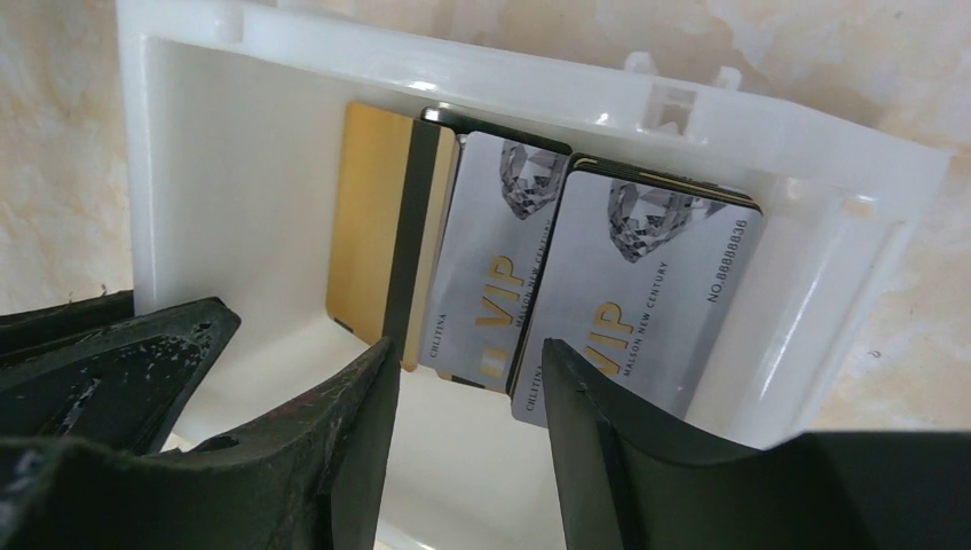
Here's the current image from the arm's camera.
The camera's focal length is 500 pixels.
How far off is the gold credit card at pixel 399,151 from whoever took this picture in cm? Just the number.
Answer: 16.8
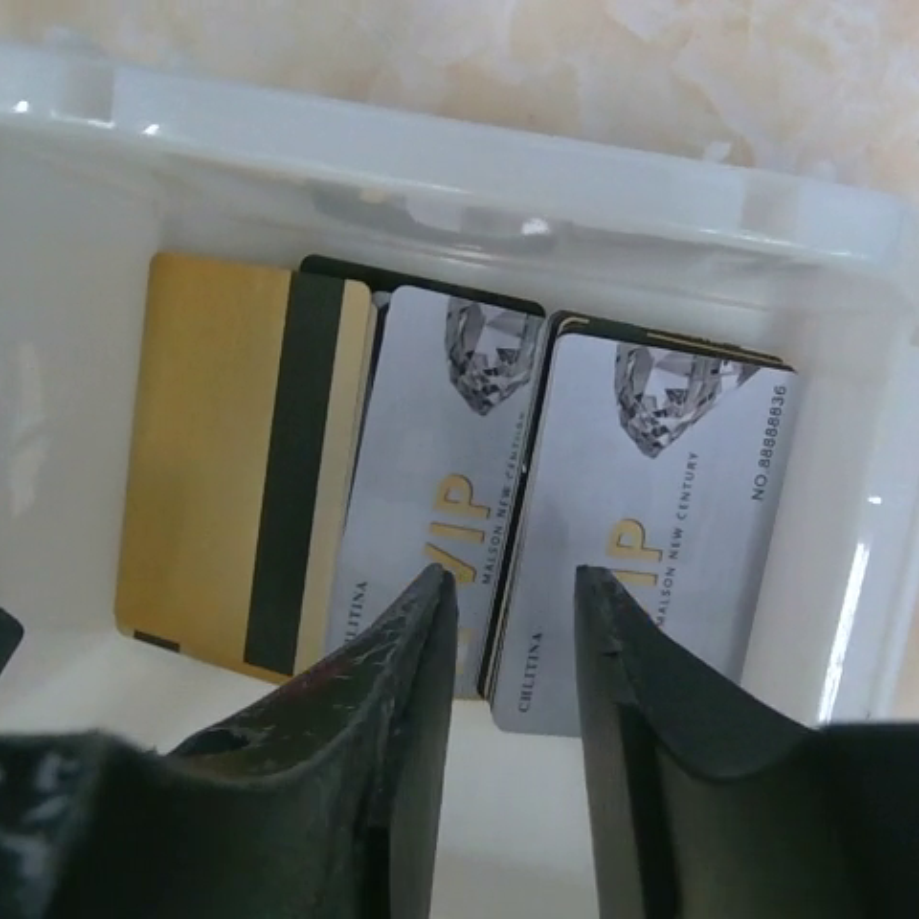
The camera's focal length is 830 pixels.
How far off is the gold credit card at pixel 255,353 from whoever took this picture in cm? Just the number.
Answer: 17.5
